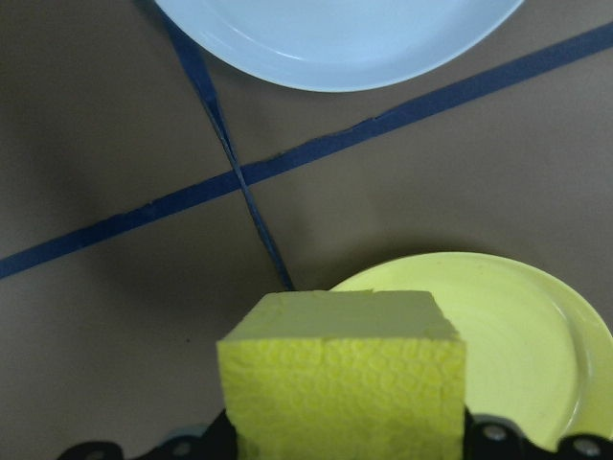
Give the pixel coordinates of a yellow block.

340,384

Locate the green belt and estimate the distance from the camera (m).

No green belt in this image.

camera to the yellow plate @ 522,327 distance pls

0.244 metres.

